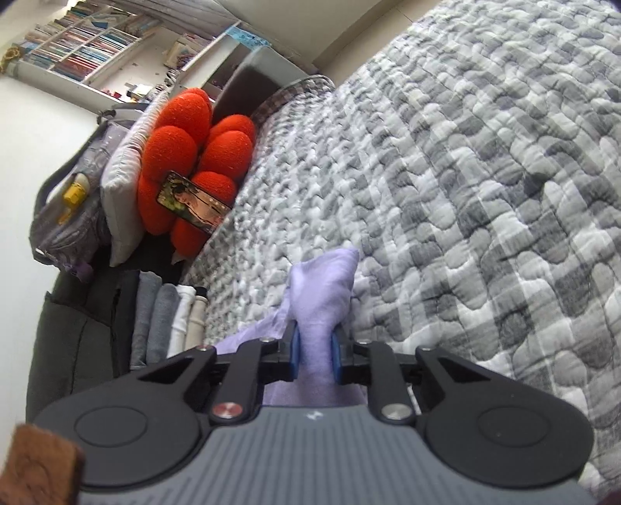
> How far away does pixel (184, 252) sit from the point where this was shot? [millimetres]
It's 592 millimetres away.
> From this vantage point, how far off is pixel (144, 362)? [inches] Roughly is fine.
The camera is 14 inches from pixel (144, 362).
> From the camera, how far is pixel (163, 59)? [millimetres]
Its depth is about 1333 millimetres.
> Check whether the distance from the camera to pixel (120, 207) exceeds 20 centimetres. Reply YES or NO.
YES
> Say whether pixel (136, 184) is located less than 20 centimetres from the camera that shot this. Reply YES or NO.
NO
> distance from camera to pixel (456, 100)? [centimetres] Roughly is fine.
16 centimetres, roughly.
